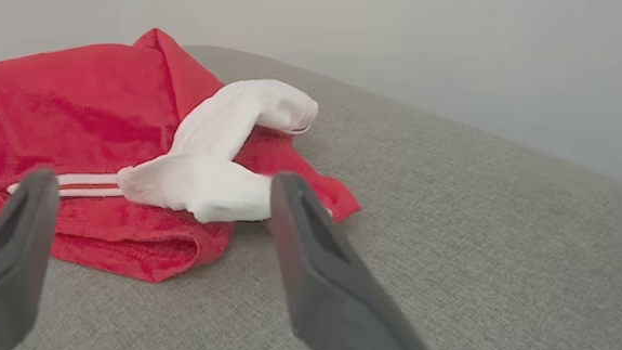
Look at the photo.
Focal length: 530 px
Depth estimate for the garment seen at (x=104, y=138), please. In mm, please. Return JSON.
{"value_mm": 297}
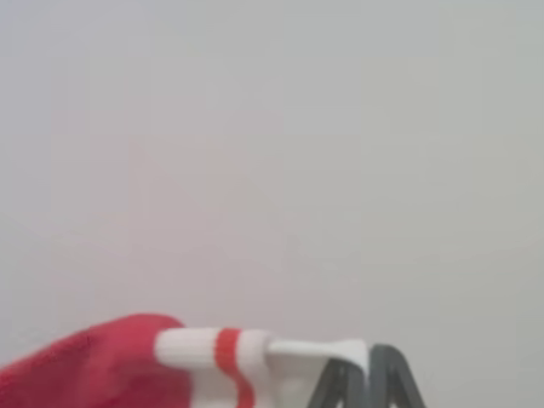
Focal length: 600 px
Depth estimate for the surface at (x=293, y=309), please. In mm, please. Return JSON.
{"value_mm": 289}
